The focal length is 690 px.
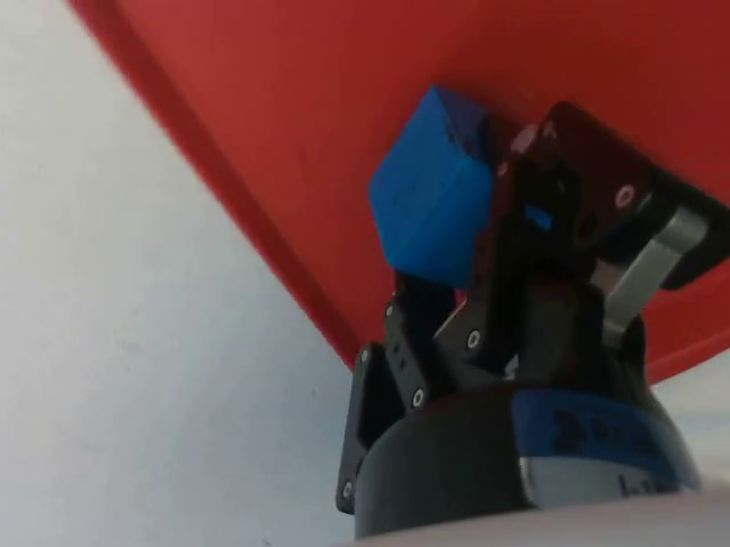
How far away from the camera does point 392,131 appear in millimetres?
290

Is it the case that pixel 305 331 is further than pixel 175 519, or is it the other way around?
pixel 175 519

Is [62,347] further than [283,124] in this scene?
Yes

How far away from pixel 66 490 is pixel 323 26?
1.187 ft

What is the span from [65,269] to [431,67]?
0.194 m

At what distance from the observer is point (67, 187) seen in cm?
29.9

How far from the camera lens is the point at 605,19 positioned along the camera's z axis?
0.266 metres

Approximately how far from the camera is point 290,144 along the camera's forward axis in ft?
0.953

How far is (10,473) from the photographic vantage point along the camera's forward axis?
17.52 inches

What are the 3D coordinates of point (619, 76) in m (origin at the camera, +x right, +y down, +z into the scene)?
(0.102, -0.085, 0.283)

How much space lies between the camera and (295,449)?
0.459 meters

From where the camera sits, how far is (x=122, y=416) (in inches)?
16.36

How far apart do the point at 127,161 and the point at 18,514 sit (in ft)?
1.032

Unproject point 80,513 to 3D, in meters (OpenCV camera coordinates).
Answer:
(-0.200, 0.159, 0.488)

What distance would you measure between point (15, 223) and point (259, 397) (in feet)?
0.551

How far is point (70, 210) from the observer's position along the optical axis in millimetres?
308

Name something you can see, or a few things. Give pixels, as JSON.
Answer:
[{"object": "blue block", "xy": [430, 205]}]

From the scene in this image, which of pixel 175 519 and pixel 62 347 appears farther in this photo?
pixel 175 519
